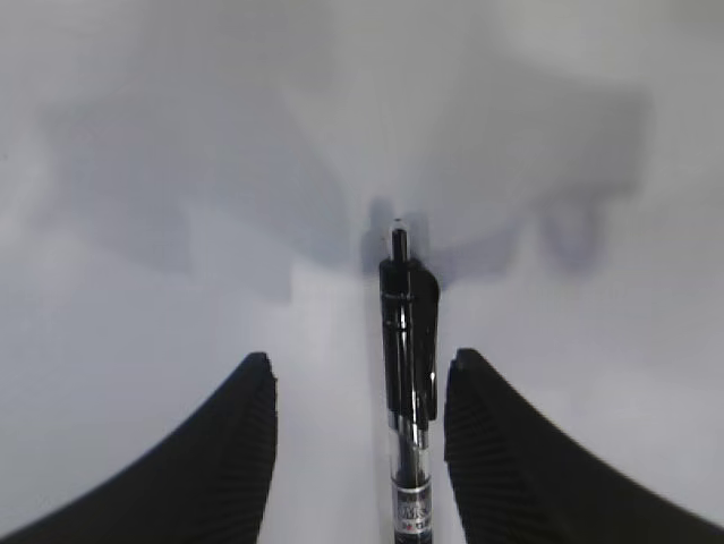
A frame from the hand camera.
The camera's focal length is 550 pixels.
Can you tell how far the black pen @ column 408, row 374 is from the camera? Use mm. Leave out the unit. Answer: 154
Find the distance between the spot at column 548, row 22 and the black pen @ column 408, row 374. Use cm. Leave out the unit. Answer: 9.8
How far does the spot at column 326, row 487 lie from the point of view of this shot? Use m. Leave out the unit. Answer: 0.174
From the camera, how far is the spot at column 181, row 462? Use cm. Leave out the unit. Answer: 7.7
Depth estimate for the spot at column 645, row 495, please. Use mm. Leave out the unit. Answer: 70
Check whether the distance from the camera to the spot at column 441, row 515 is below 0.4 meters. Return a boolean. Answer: true
